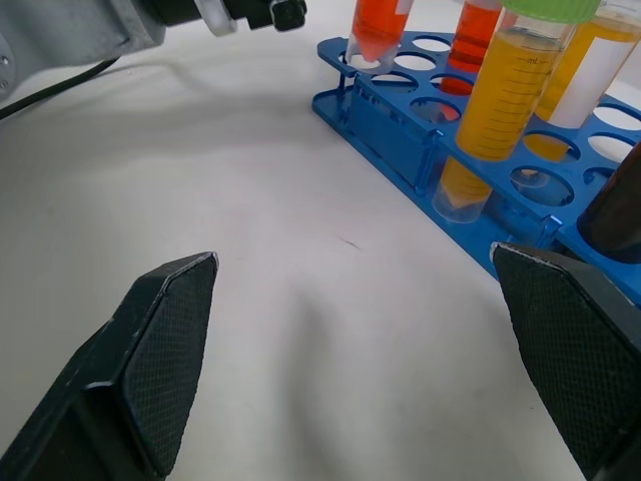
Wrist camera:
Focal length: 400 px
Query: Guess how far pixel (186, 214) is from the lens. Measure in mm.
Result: 198
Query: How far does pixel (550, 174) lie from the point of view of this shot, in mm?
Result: 181
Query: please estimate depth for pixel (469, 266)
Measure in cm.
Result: 19.5
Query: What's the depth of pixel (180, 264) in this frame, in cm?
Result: 8.6
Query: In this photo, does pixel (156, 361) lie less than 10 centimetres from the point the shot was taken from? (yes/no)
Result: yes
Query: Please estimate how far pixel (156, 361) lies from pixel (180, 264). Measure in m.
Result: 0.026
